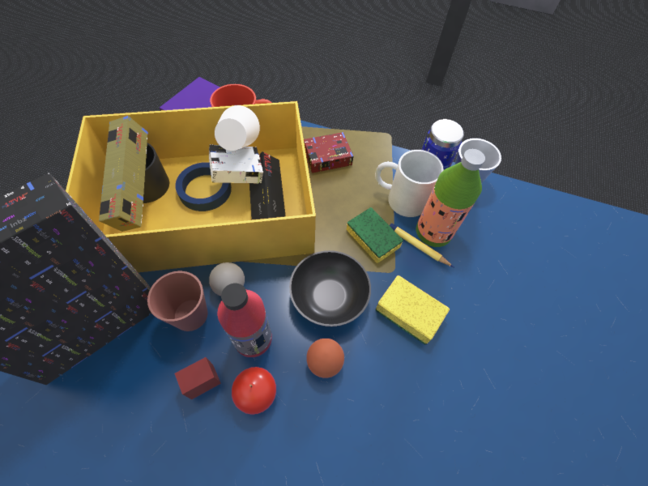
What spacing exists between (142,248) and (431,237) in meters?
0.485

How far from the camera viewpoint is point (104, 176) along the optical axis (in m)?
0.612

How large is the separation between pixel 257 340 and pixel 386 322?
22.0cm

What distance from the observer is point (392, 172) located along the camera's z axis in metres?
0.795

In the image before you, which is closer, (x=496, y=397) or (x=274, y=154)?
(x=496, y=397)

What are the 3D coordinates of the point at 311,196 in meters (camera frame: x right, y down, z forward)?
(-0.020, -0.074, 0.609)

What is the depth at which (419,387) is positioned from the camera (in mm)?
585

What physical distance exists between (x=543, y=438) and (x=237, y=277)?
51.3 centimetres

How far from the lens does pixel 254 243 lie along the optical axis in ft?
2.082

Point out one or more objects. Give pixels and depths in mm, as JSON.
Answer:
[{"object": "box", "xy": [124, 175], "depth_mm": 605}, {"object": "sponge", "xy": [412, 309], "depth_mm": 611}, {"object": "cup", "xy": [236, 128], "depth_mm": 609}]

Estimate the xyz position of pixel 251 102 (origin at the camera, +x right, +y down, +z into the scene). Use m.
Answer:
(-0.153, -0.296, 0.809)

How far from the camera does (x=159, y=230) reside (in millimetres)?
567

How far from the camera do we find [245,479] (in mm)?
517

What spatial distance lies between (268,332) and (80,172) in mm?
415

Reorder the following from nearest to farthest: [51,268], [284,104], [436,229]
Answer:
[51,268], [436,229], [284,104]

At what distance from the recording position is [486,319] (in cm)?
64.3

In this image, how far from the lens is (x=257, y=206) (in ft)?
2.246

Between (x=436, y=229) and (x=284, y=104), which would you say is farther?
(x=284, y=104)
